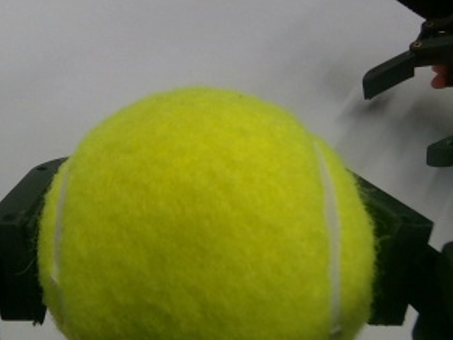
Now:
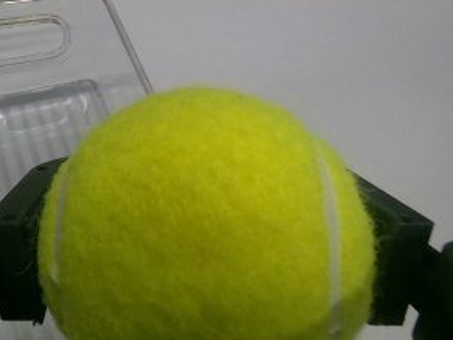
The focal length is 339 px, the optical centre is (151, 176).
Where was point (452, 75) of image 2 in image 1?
[198, 12]
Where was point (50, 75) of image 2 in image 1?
out of view
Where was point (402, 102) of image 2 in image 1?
[147, 58]
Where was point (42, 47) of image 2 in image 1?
out of view
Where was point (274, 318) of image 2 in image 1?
on the gripper
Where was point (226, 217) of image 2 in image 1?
moved
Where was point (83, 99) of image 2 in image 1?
out of view
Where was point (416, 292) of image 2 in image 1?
on the gripper
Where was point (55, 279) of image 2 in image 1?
on the gripper
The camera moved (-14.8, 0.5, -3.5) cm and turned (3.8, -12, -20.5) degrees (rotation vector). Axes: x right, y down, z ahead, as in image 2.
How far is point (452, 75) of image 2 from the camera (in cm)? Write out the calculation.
Same point in image 1: (198, 12)
Lens distortion: small
Without the rotation = (198, 12) rotated by (-3.8, 12, 20.5) degrees = (324, 69)
Shift in x = 324 − 452 = -128 px
Pixels from centre = 324 − 151 = 173 px
Depth = (focal length × move right − pixels from centre × move ahead) / shift = (339 × (-14.8) − 173 × (-3.5)) / (-128) = (-5017.2 − (-605.5)) / (-128) = -4411.7 / (-128) = 34.5 cm
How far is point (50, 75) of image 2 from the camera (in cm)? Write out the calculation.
Same point in image 1: out of view, so can't triangulate
Depth by eye ≈ 25.9 cm
